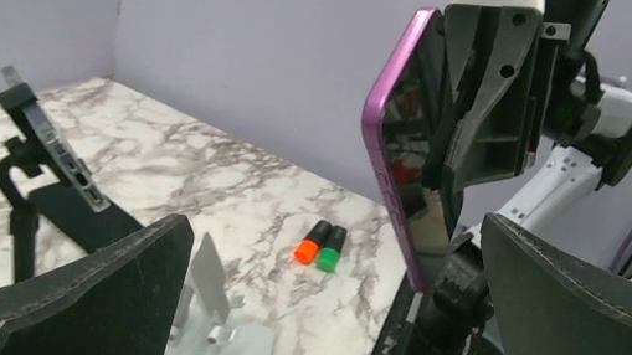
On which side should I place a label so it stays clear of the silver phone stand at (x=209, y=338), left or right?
right
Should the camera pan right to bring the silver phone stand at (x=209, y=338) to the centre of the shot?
no
